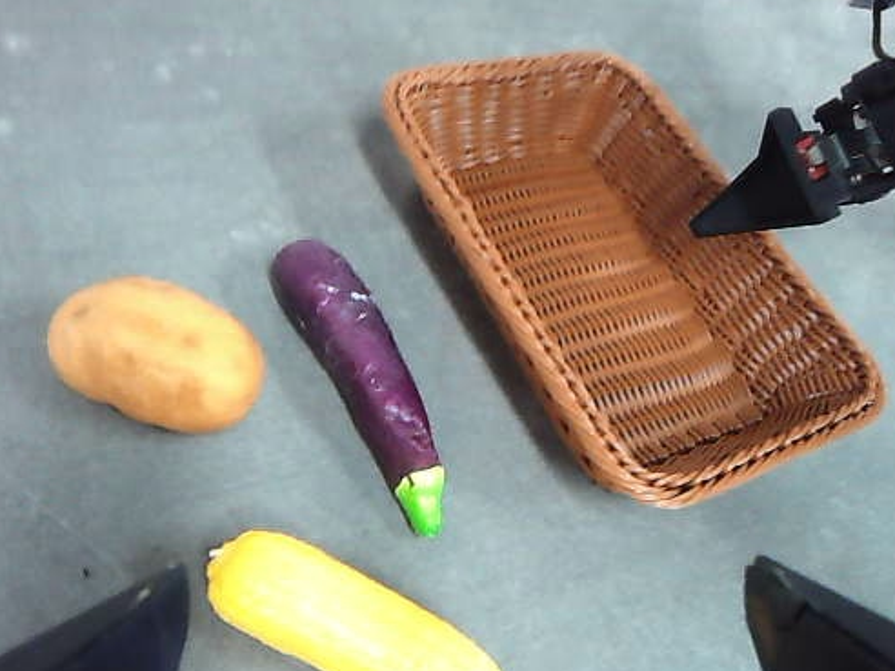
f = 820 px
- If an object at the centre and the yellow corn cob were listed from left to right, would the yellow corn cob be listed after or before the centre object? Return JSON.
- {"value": "before"}
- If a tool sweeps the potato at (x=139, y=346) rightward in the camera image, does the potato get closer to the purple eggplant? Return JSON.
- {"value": "yes"}
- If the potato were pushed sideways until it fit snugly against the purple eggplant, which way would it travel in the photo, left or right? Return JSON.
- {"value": "right"}
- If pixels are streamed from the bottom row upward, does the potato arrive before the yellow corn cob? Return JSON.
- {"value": "no"}
